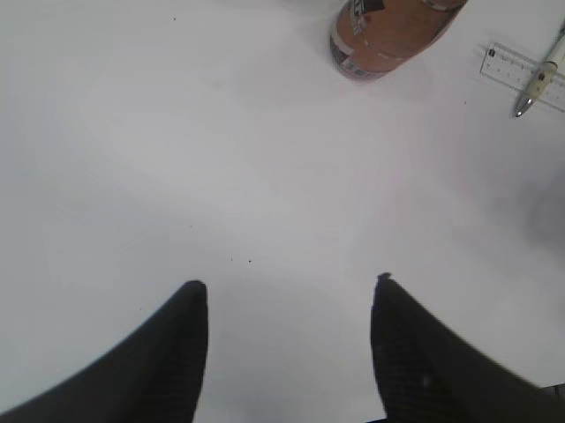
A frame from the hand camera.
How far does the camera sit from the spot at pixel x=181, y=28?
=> I'd estimate 12.1 inches.
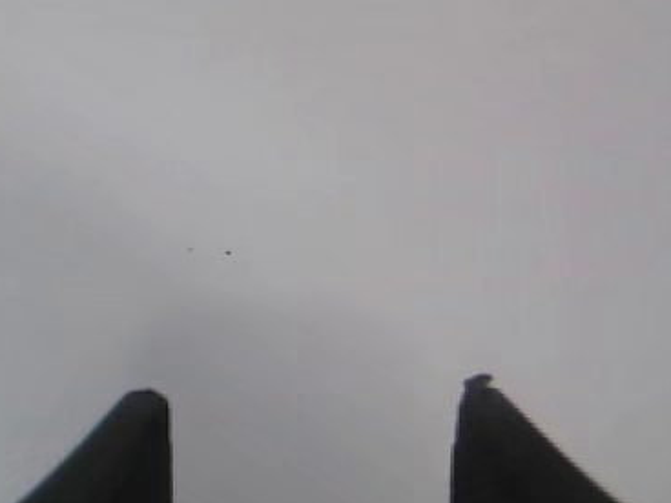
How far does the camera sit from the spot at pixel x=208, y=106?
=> I'd estimate 11.4 inches.
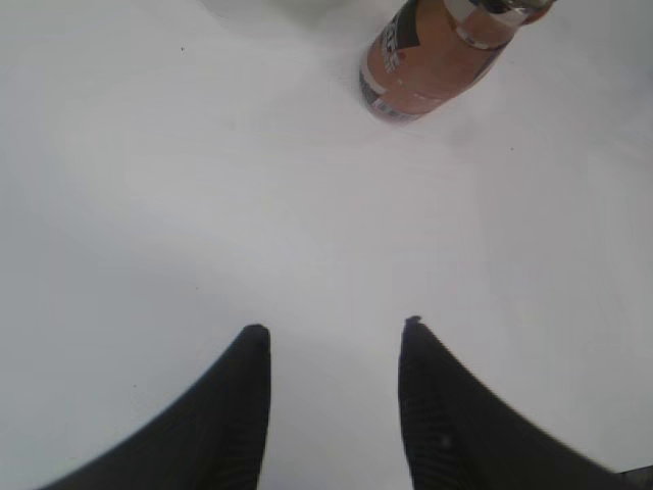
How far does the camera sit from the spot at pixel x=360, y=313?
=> I'd estimate 12.7 inches.
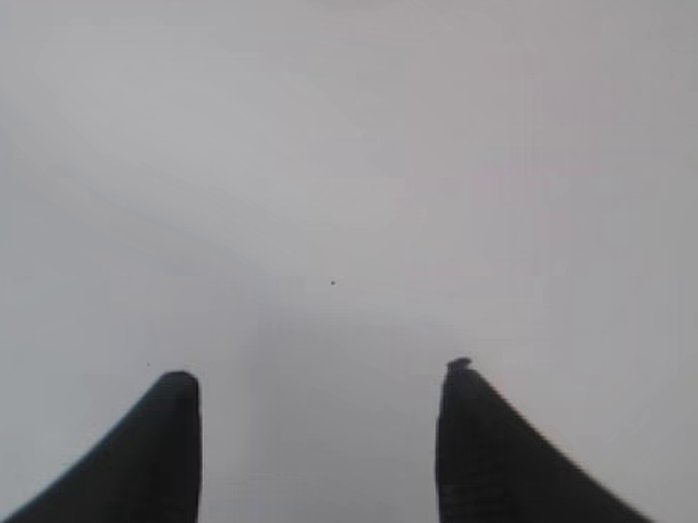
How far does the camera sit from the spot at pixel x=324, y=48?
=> I'd estimate 11.5 inches.
